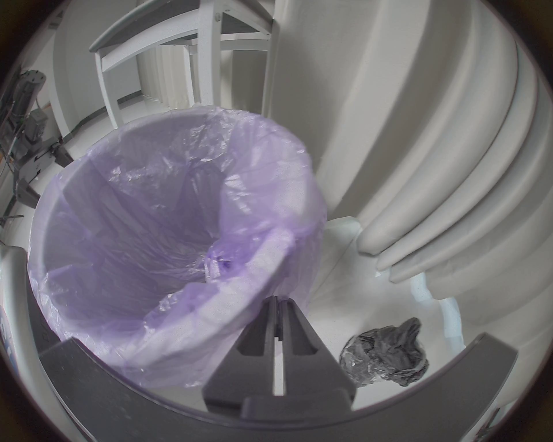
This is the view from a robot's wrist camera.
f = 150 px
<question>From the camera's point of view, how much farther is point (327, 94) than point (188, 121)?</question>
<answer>From the viewpoint, point (327, 94) is farther than point (188, 121) by approximately 9.7 centimetres.</answer>
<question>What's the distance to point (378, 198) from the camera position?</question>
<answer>Point (378, 198) appears at a camera distance of 28.8 centimetres.</answer>
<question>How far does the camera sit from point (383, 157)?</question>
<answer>The photo places point (383, 157) at a depth of 20.6 centimetres.</answer>
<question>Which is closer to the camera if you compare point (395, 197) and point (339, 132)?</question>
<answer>Of the two, point (395, 197) and point (339, 132), the one nearest the camera is point (395, 197).</answer>
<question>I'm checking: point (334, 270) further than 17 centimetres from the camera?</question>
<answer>yes</answer>
